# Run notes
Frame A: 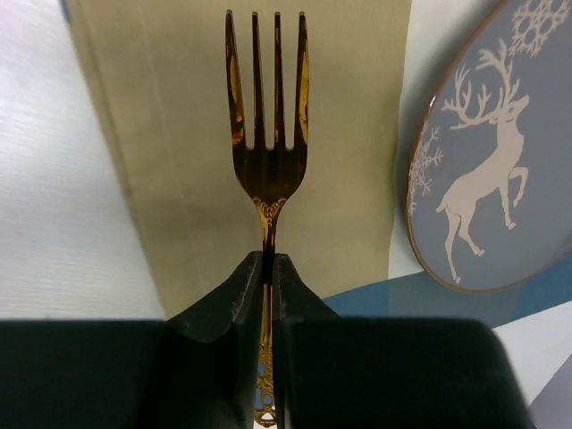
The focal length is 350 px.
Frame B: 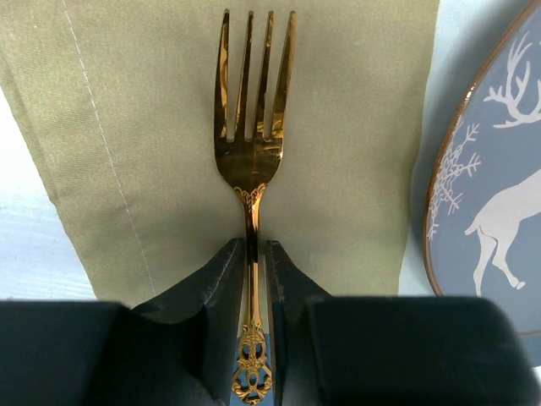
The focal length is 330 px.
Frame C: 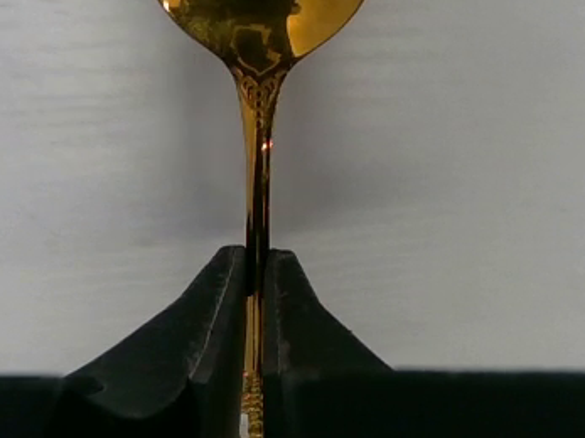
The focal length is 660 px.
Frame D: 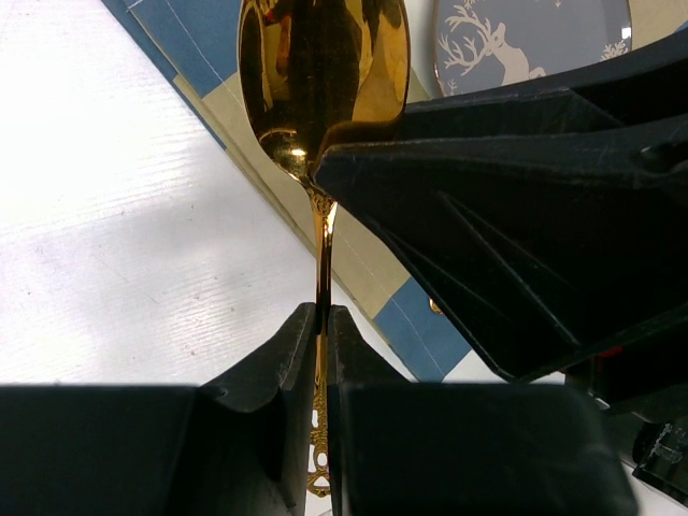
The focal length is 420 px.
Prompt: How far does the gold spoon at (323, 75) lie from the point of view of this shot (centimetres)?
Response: About 10.0 centimeters from the camera.

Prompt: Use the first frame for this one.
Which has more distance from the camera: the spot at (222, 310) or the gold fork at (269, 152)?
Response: The more distant is the gold fork at (269, 152).

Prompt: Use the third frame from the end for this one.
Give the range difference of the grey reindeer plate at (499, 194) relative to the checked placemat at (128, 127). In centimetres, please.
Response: The grey reindeer plate at (499, 194) is farther by 4.5 centimeters.

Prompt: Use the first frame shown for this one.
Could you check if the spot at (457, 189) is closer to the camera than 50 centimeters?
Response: Yes

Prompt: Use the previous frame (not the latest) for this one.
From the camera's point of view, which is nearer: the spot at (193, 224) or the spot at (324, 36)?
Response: It's the spot at (324, 36).

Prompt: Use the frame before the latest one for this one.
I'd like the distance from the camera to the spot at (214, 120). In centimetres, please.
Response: It's about 14.6 centimeters away.

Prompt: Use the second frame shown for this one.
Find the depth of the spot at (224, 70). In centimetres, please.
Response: Around 10.9 centimeters.

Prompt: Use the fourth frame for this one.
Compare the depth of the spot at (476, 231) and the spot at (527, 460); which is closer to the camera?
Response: The spot at (527, 460), I think.

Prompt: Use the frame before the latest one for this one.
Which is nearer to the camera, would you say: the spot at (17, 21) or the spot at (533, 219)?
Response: The spot at (17, 21) is the nearer one.

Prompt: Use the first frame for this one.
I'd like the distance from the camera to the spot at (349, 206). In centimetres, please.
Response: It's roughly 20.4 centimeters from the lens.

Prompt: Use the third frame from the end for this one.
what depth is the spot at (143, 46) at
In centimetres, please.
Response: The camera is 10.2 centimeters from the spot at (143, 46).

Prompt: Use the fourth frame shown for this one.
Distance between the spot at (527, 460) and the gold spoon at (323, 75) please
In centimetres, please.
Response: roughly 9.3 centimeters

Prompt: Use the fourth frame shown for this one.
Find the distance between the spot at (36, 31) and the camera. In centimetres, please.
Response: It's 22.2 centimeters away.

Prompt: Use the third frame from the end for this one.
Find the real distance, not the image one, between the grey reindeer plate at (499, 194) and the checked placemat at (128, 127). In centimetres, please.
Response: Approximately 16.6 centimeters.

